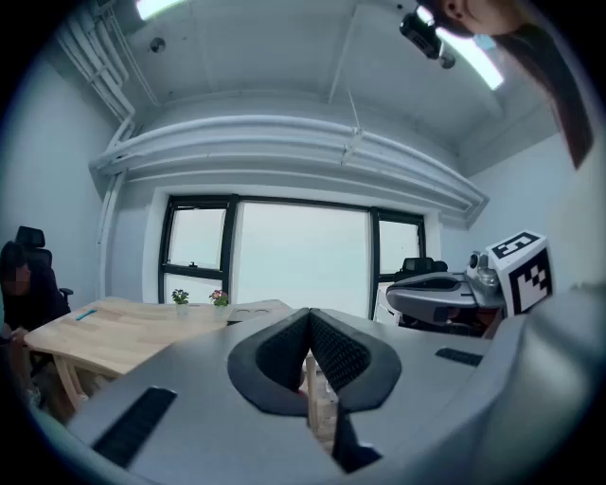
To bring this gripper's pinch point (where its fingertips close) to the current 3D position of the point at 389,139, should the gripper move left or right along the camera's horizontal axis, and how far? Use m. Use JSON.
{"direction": "right", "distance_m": 0.649}

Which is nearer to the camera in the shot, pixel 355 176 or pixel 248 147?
pixel 248 147

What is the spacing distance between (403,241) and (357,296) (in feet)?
3.191

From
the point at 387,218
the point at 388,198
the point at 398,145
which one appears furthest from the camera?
the point at 387,218

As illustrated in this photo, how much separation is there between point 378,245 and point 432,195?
1.096 meters

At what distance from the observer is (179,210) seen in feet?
4.574

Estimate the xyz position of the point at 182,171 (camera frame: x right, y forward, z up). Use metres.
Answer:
(-1.301, 1.150, 0.737)

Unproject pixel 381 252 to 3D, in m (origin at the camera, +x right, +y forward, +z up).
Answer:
(0.931, 1.628, -0.137)

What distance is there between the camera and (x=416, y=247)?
1732 mm

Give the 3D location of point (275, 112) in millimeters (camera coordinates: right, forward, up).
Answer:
(-204, 765, 878)

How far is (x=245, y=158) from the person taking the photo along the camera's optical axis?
1192 mm

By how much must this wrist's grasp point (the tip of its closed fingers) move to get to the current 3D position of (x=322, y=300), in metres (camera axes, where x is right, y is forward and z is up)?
(0.185, 1.403, -0.609)

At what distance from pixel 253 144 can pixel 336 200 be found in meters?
1.003

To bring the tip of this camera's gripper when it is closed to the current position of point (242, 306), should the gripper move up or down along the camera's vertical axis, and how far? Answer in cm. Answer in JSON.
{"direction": "down", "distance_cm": 41.2}

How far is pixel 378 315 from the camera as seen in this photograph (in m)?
1.042

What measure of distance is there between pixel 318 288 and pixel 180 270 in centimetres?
158.9

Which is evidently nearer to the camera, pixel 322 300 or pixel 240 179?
pixel 240 179

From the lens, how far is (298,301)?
1.482 m

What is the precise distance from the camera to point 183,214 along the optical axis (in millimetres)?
1399

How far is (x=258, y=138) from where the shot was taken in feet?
3.102

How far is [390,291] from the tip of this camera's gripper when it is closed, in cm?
11.9

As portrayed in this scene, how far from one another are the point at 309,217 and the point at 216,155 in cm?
114.2

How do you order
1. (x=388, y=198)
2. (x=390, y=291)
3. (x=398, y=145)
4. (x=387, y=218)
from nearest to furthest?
1. (x=390, y=291)
2. (x=398, y=145)
3. (x=388, y=198)
4. (x=387, y=218)

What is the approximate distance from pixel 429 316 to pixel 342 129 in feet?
3.728

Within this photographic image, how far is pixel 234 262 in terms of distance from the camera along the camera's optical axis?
143.9 cm

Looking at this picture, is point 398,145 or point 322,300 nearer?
point 398,145

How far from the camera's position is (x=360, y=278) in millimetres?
1593
